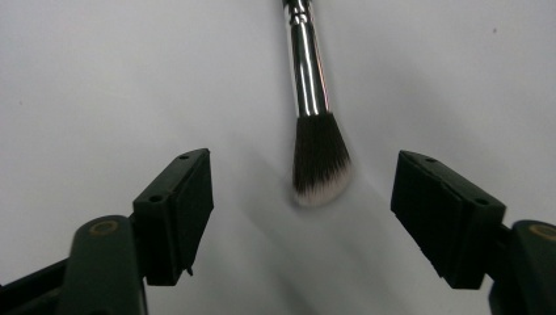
the bristles located at column 320, row 160 camera range (inches) ... 4.2
camera-to-surface at column 256, row 130 distance (inches) ... 4.9
the surface at column 492, row 181 z distance from camera (inches) ... 4.8
the surface at column 256, row 130 to the bristles located at column 320, row 160 straight line (inches) ... 1.3
the surface at column 235, row 172 camera distance (inches) ... 4.9
the surface at column 277, row 181 depth estimate (inches) ... 4.9
the surface at column 456, row 129 observed depth (inches) ... 4.8
